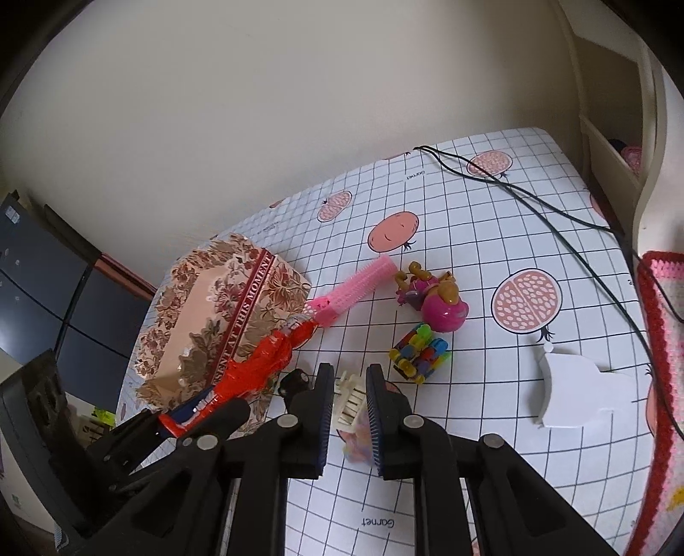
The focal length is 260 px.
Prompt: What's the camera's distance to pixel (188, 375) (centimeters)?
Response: 21.0 cm, roughly.

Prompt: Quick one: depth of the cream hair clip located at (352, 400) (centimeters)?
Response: The cream hair clip located at (352, 400) sits about 21.5 cm away.

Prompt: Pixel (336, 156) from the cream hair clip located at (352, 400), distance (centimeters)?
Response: 45.0 cm

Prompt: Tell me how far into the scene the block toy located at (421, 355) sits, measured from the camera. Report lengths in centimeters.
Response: It's about 19.3 cm away.

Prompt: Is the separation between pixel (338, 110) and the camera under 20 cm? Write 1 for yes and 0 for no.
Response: 0

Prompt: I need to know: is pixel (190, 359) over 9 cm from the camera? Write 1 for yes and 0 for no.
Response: 1

